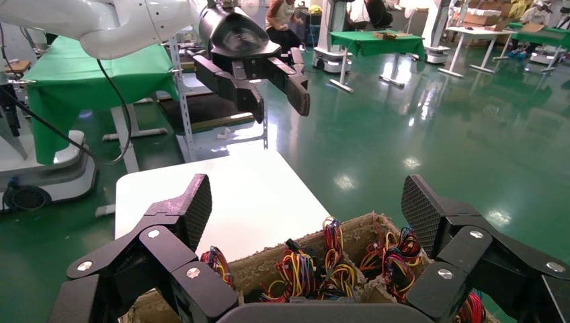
What margin of depth does pixel column 454, row 225 have over pixel column 209, row 307? Answer in a sentence.
The gap is 3.5 centimeters.
What distance separates pixel column 331, row 264 from pixel column 353, row 288? Answer in a sentence.
It comes to 4.1 centimeters.
Report the depth value at pixel column 388, row 301. Tell me briefly.
Maybe 38.4 centimeters.
